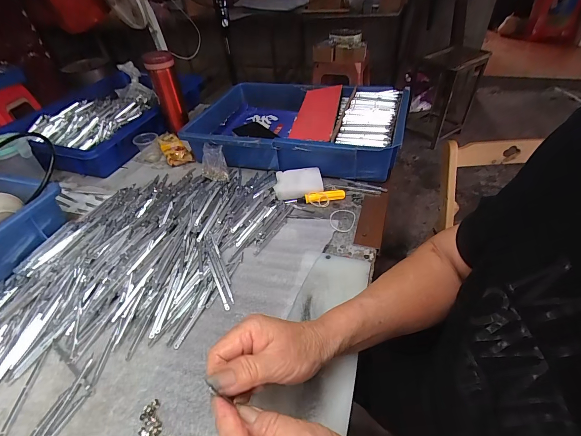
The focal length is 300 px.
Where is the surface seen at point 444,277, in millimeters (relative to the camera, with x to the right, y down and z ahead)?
(161, 62, 318)

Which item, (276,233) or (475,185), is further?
(475,185)

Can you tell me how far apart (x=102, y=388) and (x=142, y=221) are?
22.8cm

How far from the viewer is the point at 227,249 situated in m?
0.453

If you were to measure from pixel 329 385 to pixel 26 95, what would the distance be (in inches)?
79.92

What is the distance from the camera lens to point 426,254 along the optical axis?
1.099ft

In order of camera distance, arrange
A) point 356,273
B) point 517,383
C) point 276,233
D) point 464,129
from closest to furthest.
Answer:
point 517,383, point 356,273, point 276,233, point 464,129

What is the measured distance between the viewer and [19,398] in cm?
32.4

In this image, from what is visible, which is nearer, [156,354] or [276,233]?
[156,354]

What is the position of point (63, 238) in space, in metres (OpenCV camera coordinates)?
(-0.352, 0.032, 0.472)

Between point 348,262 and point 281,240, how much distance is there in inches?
4.14

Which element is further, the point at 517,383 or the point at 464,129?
the point at 464,129

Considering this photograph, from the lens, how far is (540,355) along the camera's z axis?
0.676 ft

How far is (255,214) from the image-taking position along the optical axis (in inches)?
19.24

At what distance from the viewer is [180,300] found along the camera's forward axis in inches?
15.33

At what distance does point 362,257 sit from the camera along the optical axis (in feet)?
1.402

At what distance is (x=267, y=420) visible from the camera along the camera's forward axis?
20.8cm

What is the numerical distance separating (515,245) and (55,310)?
515 millimetres

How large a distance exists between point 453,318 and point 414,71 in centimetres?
180.5

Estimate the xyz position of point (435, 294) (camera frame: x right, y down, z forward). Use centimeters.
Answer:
(15.2, 8.0, 31.7)

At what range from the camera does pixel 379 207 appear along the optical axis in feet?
1.631

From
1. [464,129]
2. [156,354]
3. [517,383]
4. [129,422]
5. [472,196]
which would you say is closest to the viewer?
[517,383]

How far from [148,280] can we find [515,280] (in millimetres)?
395
